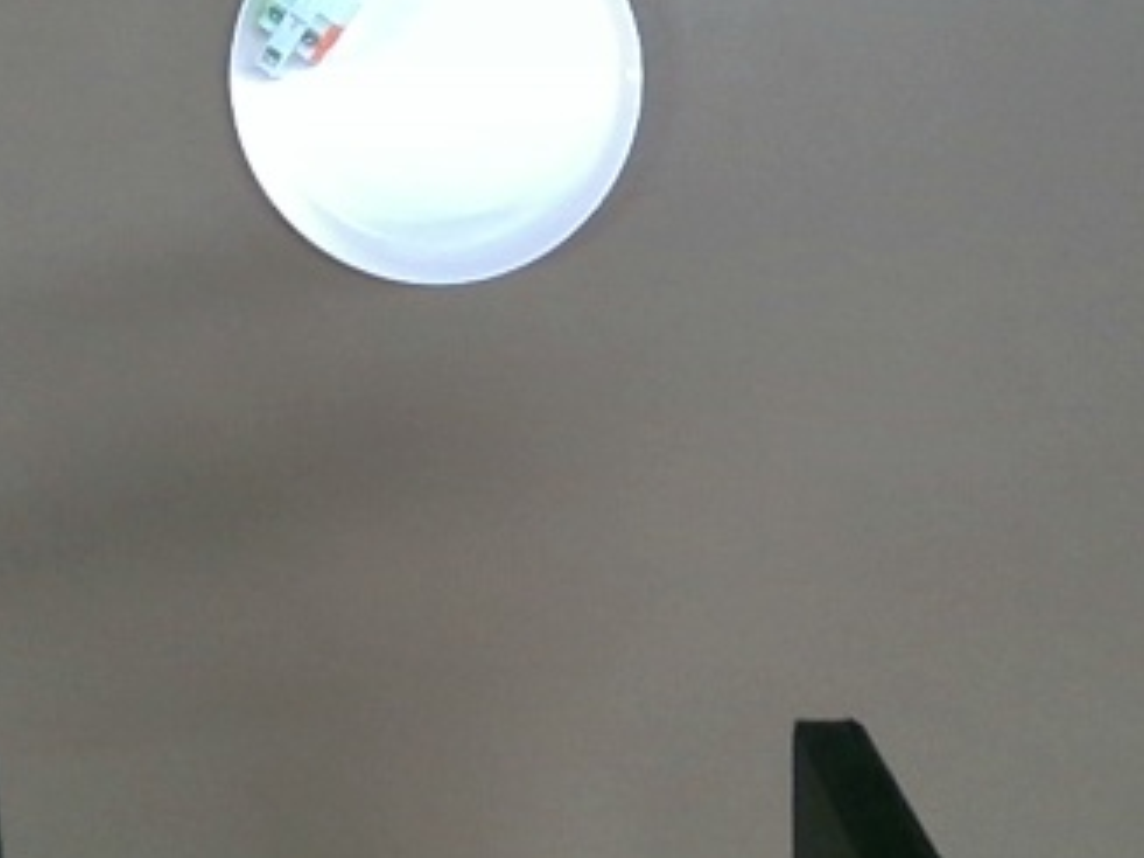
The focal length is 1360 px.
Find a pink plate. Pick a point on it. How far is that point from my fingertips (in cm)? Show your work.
Where the fingertips would meet: pixel (394, 751), depth ≈ 16.4 cm
Pink plate: pixel (495, 166), depth ≈ 62.8 cm
Ahead = object depth − fingertip depth = 62.8 − 16.4 = 46.4 cm
Right of the fingertips ≈ 1.6 cm
Down from the fingertips ≈ -10.2 cm
Distance = √(ahead² + right² + down²) = √(46.4² + 1.6² + (-10.2)²) = 47.5 cm
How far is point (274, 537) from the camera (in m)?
0.660
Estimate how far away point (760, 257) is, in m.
0.639
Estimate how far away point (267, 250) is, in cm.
63.8
